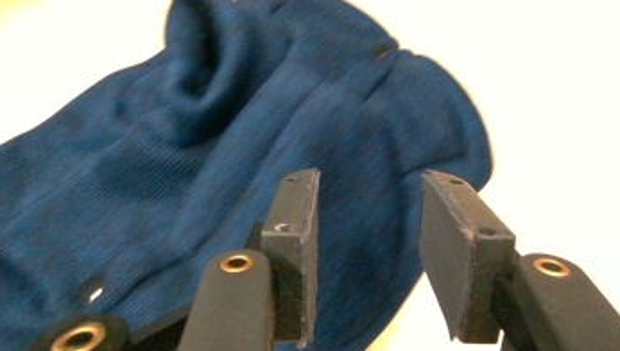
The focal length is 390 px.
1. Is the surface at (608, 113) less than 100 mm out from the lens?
no
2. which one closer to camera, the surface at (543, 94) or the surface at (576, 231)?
the surface at (576, 231)
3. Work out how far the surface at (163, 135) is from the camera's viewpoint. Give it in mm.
184 mm
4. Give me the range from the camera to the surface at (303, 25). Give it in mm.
202 mm
